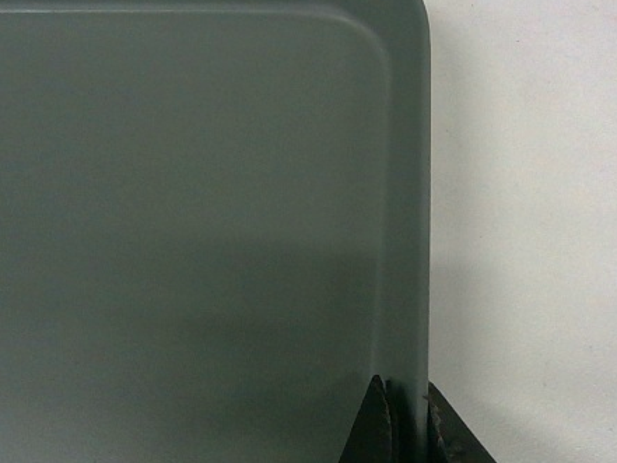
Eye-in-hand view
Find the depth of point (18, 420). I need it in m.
0.107

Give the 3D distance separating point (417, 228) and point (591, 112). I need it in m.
0.070

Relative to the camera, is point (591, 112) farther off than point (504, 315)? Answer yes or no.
yes

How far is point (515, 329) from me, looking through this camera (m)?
0.117

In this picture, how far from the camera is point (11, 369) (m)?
0.112

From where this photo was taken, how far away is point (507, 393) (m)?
0.110

